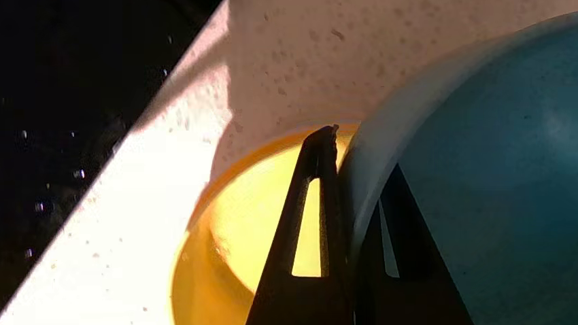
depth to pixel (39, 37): 176 mm.
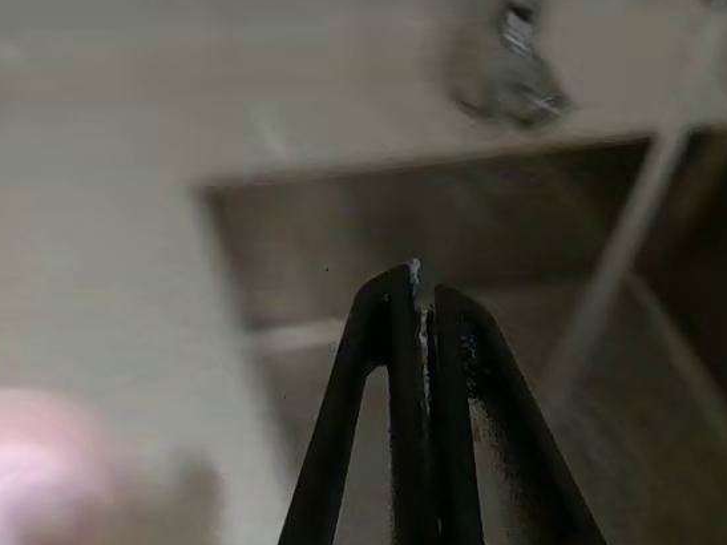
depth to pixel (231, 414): 514 mm.
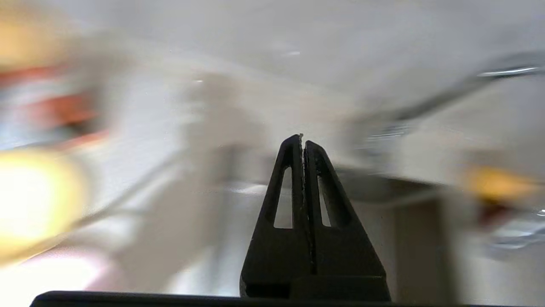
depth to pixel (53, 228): 325 mm.
